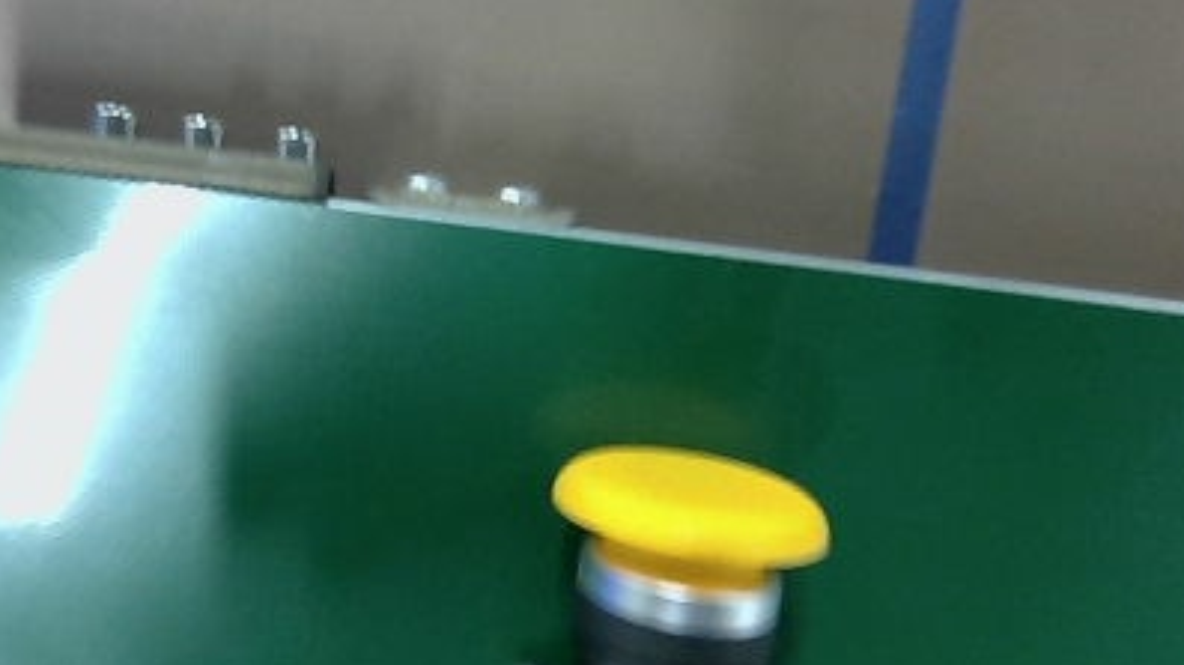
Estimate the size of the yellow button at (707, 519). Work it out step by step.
Physical size ≈ 4.4 cm
Endpoints: (552, 494), (828, 540)
Apparent size = √((828 - 552)² + (540 - 494)²) = 280 px
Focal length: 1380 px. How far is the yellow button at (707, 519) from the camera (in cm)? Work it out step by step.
Depth = focal length × physical size / apparent size = 1380 × 4.4 / 280 = 21.7 cm
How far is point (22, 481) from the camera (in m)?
0.219
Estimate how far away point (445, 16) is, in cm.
28.0
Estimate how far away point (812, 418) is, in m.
0.219
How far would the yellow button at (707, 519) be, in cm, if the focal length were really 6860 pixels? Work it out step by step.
Depth = focal length × physical size / apparent size = 6860 × 4.4 / 280 = 107.8 cm
